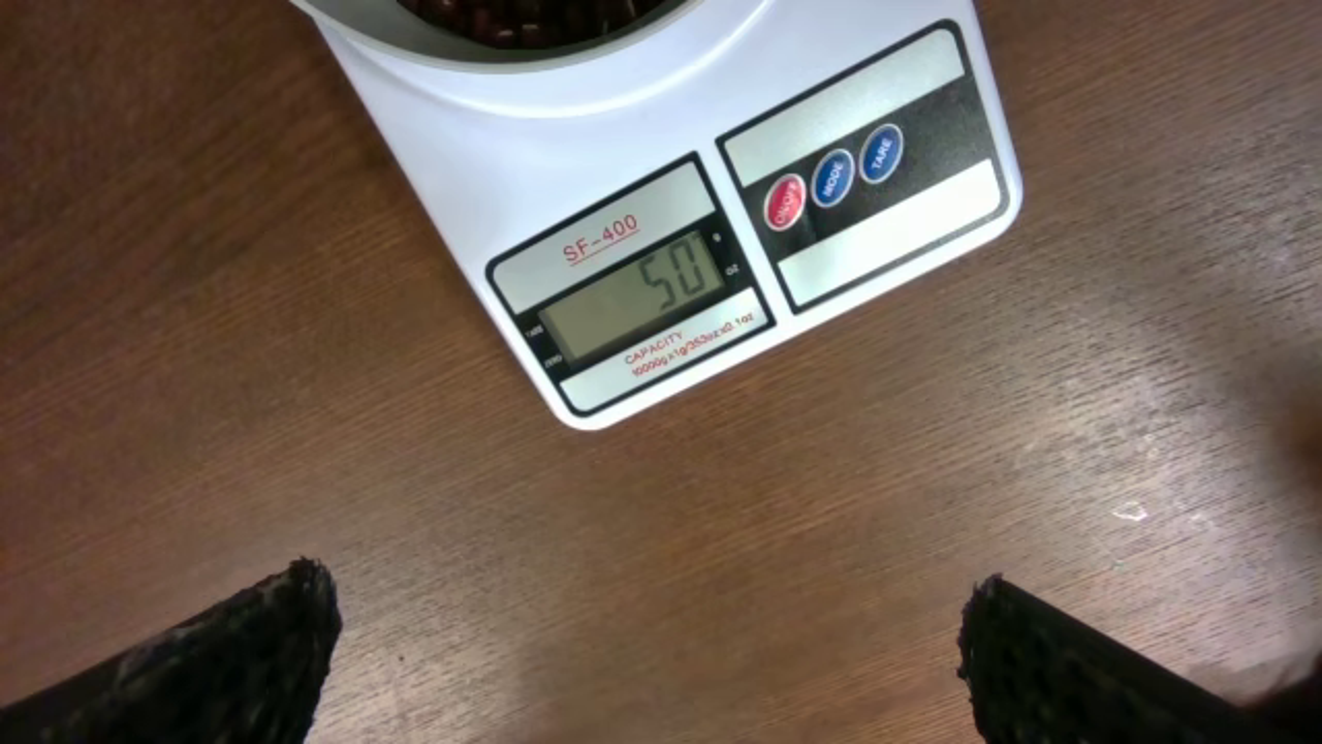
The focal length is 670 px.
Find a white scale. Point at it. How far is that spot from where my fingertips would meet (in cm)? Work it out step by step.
Where the fingertips would meet: at (656, 611), depth ≈ 9.5 cm
White scale: at (690, 182), depth ≈ 18.5 cm
Forward = object depth - fingertip depth = 18.5 - 9.5 = 9.0 cm
Right of the fingertips ≈ 0.9 cm
Down from the fingertips ≈ -8.6 cm
Total distance = √(forward² + right² + down²) = √(9.0² + 0.9² + (-8.6)²) = 12.5 cm
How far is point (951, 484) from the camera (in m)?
0.231
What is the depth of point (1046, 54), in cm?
19.4
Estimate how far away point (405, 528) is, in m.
0.239
